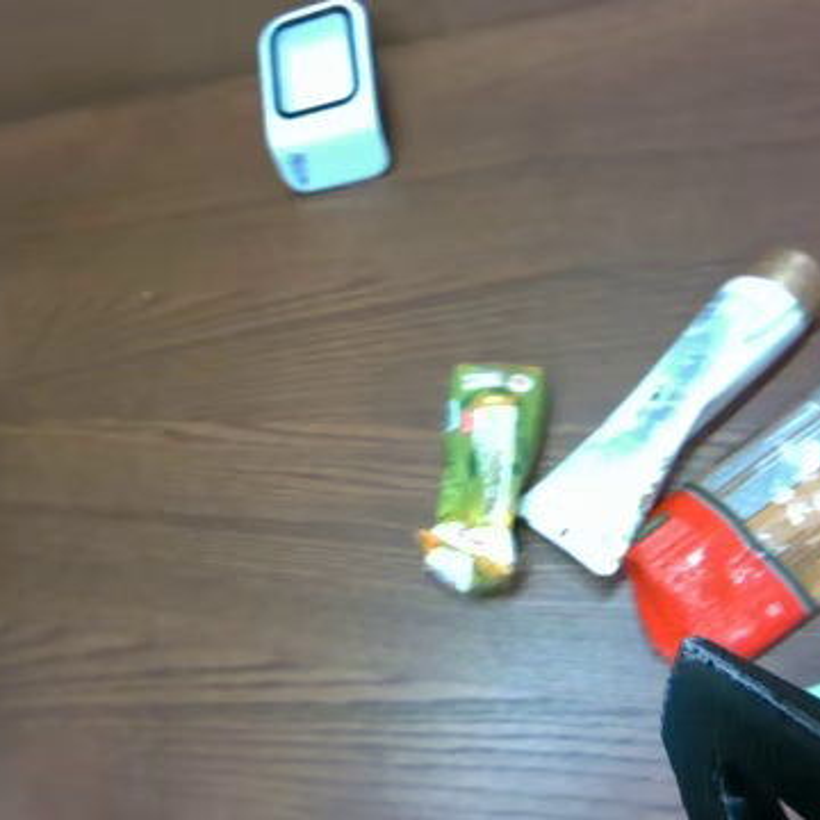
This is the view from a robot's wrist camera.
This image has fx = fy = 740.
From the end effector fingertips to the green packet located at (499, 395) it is 14 inches.
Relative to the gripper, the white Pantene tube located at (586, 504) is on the right.
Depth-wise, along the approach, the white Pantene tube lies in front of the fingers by 11 inches.
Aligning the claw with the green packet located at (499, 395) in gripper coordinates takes 5 inches to the right and 4 inches down.
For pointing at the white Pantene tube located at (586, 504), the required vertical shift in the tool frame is down.
